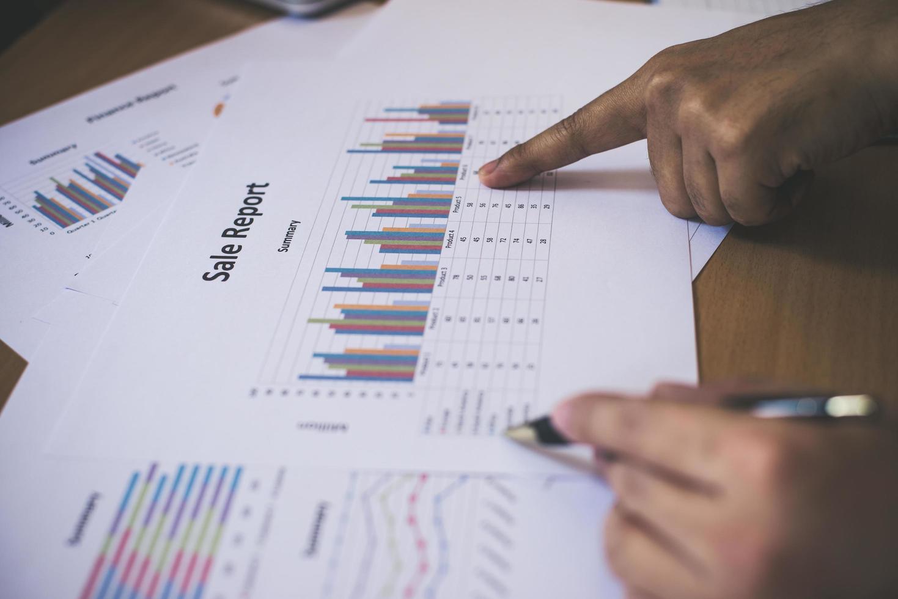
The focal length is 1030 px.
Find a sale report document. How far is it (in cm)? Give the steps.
Pixel: (380, 288)
Opposite edges: (110, 329), (685, 243)
Apparent span = √((685 − 110)² + (329 − 243)²) = 581 px
Real span ≈ 28.0 cm
Distance from the camera = focal length × real span ÷ apparent span = 1030 × 28.0 ÷ 581 = 49.6 cm
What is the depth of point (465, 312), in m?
0.48
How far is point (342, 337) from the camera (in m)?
0.48
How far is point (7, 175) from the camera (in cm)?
61.0
